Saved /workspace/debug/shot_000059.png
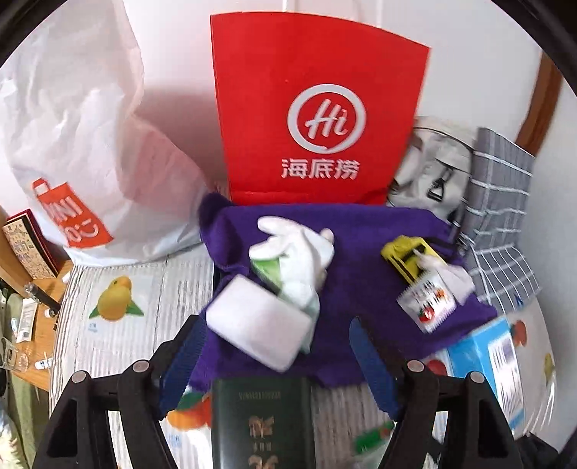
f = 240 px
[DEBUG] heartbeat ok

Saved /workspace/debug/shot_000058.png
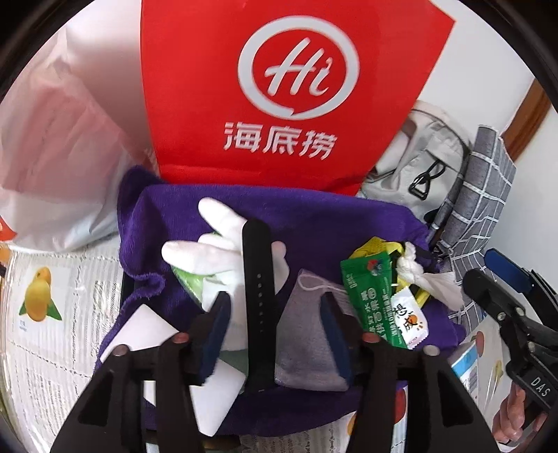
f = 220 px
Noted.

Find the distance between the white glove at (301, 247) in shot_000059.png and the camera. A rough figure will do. About 0.22 meters.
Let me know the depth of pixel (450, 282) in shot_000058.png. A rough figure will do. Pixel (450, 282) in shot_000058.png sits about 0.17 meters away.
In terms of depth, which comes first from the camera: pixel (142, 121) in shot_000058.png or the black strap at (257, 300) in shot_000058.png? That would be the black strap at (257, 300) in shot_000058.png.
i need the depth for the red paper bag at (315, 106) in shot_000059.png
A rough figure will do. About 0.22 meters.
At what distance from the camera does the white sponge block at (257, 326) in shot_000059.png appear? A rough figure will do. Roughly 0.18 meters.
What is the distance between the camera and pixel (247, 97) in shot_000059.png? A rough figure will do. 0.20 meters.
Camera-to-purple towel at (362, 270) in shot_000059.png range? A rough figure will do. Roughly 0.29 meters from the viewpoint.
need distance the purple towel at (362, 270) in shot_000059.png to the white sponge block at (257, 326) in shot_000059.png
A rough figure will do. About 0.17 meters.
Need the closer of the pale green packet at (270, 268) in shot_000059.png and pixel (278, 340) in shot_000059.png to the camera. Pixel (278, 340) in shot_000059.png is closer.
